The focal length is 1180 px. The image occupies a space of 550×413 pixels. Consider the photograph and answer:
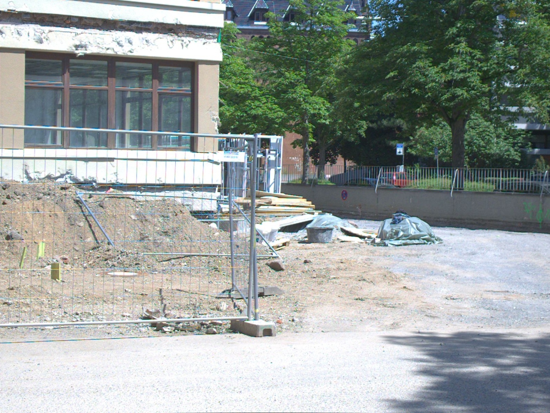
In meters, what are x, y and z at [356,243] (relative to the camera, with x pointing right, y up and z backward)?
(1.87, -0.85, -27.04)

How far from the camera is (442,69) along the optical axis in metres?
41.2

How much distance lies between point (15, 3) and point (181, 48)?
16.0ft

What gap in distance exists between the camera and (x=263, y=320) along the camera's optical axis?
39.9 ft

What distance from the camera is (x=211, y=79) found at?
110 feet

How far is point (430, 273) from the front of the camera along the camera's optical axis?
20.6 m

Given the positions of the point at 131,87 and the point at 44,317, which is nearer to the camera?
the point at 44,317

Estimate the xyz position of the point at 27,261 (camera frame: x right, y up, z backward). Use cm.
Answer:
(-402, -88, -1912)

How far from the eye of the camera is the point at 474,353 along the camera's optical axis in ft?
36.0

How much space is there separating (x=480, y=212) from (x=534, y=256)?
13241mm

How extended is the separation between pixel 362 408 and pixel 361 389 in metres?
0.73

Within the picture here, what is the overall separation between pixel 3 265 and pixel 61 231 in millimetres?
1470

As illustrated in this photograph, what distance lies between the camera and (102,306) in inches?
536

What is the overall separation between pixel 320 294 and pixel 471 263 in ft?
24.0

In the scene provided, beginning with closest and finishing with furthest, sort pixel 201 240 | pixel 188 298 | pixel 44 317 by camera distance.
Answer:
pixel 44 317 → pixel 188 298 → pixel 201 240

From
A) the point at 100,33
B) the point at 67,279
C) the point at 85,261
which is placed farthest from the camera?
the point at 100,33

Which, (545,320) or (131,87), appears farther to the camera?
(131,87)

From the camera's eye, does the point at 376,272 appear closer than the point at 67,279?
No

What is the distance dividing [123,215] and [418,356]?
10.9 m

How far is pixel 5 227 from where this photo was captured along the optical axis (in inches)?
769

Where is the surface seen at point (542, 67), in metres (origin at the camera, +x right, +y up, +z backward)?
(9.10, 4.67, -40.05)

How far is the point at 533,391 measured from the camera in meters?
9.04

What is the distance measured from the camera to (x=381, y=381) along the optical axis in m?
9.33
